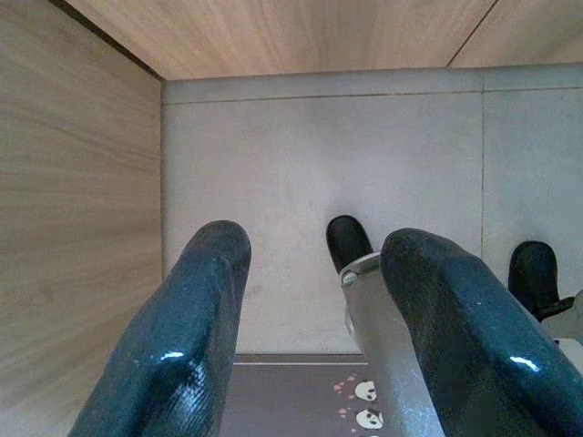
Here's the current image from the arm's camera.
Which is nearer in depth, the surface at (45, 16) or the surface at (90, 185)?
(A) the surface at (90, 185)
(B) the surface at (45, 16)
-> B
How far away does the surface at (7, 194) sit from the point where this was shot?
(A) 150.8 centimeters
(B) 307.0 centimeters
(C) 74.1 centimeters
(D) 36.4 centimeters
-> D
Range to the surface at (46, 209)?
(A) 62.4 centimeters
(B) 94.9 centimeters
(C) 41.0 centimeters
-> C
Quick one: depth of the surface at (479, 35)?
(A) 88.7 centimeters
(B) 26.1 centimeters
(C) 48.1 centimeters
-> C
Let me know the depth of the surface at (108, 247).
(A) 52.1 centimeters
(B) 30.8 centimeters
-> A
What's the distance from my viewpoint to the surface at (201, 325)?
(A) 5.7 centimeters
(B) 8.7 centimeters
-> A
